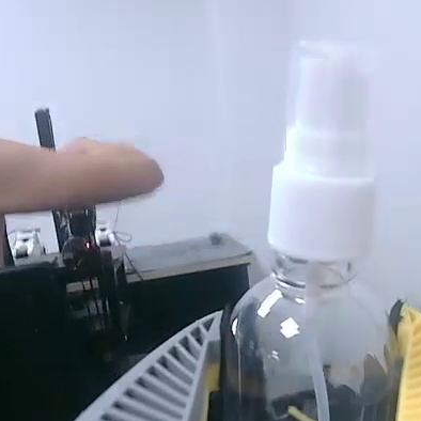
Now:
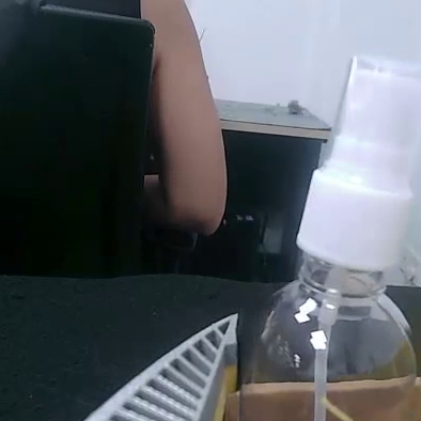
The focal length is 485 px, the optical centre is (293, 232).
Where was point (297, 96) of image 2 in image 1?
[217, 227]
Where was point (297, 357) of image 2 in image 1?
moved
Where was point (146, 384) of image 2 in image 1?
on the gripper
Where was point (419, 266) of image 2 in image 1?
hidden
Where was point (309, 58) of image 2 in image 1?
[217, 196]
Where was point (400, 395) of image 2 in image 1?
moved
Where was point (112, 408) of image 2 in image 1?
on the gripper
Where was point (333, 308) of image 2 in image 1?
moved
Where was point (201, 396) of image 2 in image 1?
on the gripper
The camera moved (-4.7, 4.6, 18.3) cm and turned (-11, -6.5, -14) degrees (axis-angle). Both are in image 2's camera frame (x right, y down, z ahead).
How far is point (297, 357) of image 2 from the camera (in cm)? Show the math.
Same point in image 1: it moved, so can't triangulate
Depth ≈ 10.4 cm
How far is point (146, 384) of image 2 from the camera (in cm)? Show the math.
Same point in image 1: it moves with the camera, so can't triangulate
Depth ≈ 9.3 cm
